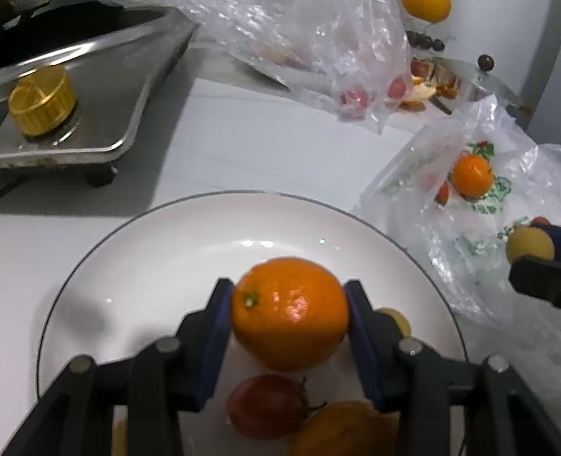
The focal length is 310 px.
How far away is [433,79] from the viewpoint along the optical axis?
389mm

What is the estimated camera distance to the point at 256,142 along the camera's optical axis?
25.4 centimetres

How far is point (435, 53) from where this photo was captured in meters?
0.458

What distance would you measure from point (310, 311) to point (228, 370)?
0.052 metres

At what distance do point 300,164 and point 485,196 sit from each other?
185mm

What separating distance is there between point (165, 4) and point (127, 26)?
2.63 inches

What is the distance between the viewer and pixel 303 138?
268 mm

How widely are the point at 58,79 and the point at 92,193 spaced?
96 mm

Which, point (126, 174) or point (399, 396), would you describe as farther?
point (126, 174)

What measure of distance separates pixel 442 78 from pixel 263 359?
1.470 feet

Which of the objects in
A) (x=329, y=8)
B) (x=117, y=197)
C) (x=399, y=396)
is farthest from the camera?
(x=329, y=8)

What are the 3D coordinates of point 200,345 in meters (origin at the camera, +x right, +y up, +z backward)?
(-0.023, -0.034, -0.082)

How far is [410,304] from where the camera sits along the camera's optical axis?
13.4 centimetres

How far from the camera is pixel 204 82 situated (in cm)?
33.7

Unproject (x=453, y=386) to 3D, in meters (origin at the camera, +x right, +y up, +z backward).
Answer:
(0.046, -0.044, -0.065)

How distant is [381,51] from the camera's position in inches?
10.94

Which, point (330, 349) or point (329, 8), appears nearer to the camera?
point (330, 349)

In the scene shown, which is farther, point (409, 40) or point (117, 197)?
point (409, 40)

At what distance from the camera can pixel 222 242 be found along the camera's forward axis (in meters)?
0.154

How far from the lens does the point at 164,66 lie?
0.171 m

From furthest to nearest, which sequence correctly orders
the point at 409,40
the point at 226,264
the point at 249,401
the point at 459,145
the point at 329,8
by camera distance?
the point at 409,40 > the point at 329,8 > the point at 459,145 > the point at 226,264 > the point at 249,401

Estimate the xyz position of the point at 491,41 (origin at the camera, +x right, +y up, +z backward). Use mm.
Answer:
(566, 489, -549)

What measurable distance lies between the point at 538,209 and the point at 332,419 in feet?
1.038
